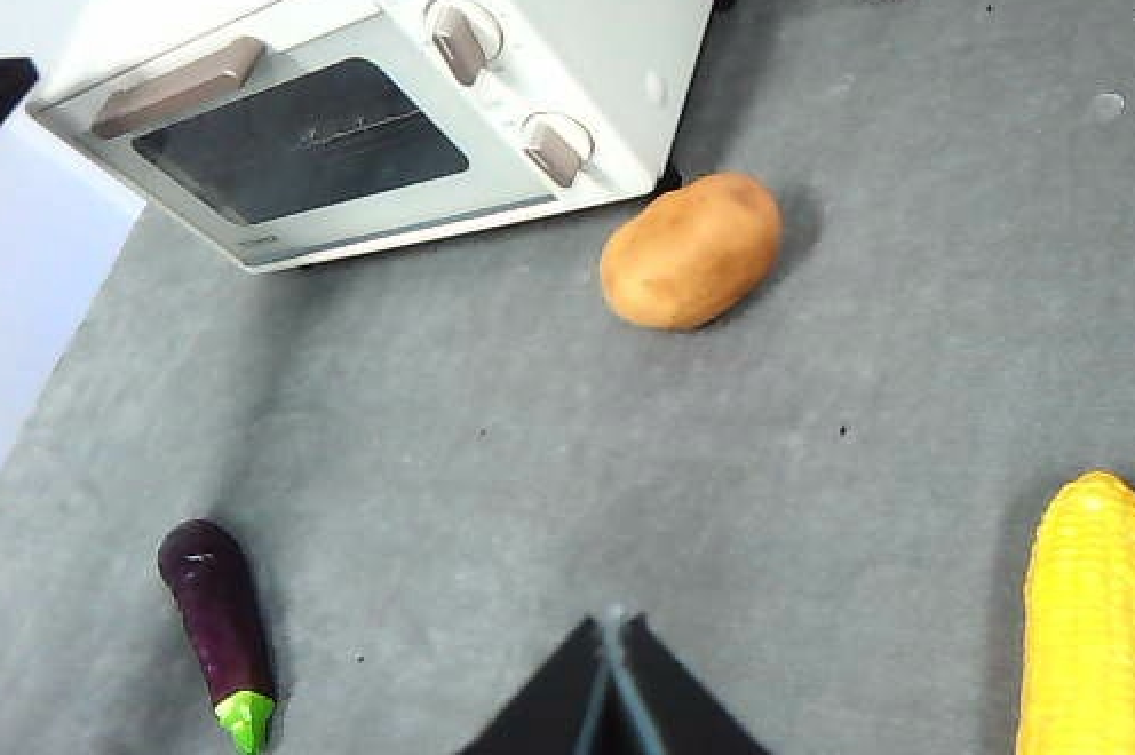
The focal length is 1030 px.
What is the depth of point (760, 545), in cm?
44.1
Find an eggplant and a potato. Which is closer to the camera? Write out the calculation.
Eggplant: at (202, 563), depth ~ 59.4 cm
Potato: at (701, 248), depth ~ 47.6 cm
Depths: 47.6 < 59.4
Closer to the camera: potato
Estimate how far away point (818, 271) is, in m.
0.496
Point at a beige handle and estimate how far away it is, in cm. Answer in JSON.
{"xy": [223, 72], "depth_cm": 50.8}
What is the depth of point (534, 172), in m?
0.553
